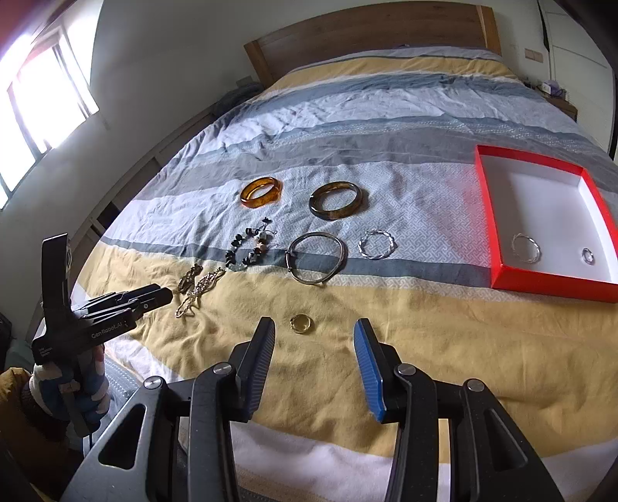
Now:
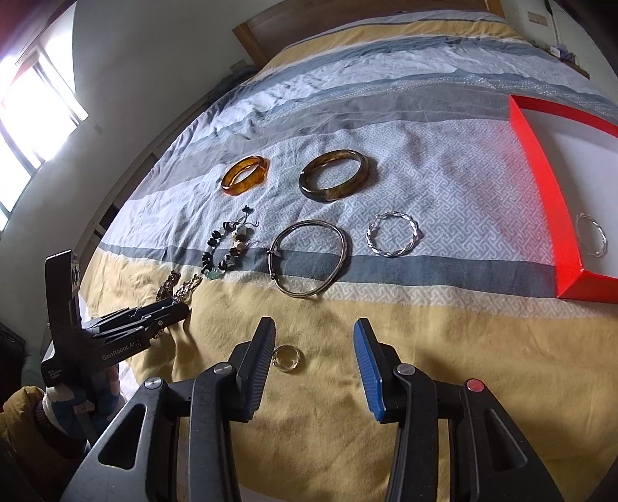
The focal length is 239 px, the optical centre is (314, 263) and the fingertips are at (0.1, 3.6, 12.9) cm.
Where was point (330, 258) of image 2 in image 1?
[332, 259]
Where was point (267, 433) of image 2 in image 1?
[286, 376]
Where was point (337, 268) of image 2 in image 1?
[337, 265]
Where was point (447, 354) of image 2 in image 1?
[410, 317]
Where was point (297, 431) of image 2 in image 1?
[310, 371]
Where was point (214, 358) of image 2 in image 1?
[243, 326]
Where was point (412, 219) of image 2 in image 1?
[390, 235]
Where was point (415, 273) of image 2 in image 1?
[390, 269]
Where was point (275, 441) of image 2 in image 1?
[292, 382]
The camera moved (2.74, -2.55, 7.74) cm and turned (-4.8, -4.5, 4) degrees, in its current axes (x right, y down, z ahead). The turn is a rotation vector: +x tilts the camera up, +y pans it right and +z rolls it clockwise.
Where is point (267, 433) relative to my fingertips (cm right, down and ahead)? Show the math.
Match in image 1: (286, 376)
Lens distortion: too large to triangulate
Estimated depth ~ 12.2 cm
Right of the camera ~ -3.0 cm
Down from the camera ~ 10.9 cm
Offset = (right, down, depth) - fingertips = (-3.0, 10.9, 12.2) - (0.1, 3.6, 12.9) = (-3.1, 7.3, -0.7) cm
If I closed now, would that point be between the fingertips? no
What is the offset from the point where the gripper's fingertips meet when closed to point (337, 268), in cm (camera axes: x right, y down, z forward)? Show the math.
Match in image 1: (337, 265)
Lens distortion: small
Without the rotation = (337, 265) rotated by (4.8, 4.5, -4) degrees = (356, 243)
Shift in y = 243 - 268 = -25 px
Pixels from centre = 243 - 263 = -20 px
Depth = (focal length * move down - pixels from centre * move ahead) / shift = (239 * (-2.55) - (-20) * 7.74) / (-25) = (-609.45 - (-154.8)) / (-25) = -454.65 / (-25) = 18.2 cm
Right of the camera = (x - centre x) * depth / focal length = (337 - 314) * 18.2 / 239 = 1.8 cm
Down from the camera = (y - centre y) * depth / focal length = (268 - 263) * 18.2 / 239 = 0.4 cm
Offset = (right, down, depth) - fingertips = (1.8, 0.4, 18.2) - (0.1, 3.6, 12.9) = (1.7, -3.2, 5.3) cm
If I closed now, would that point be between the fingertips? no
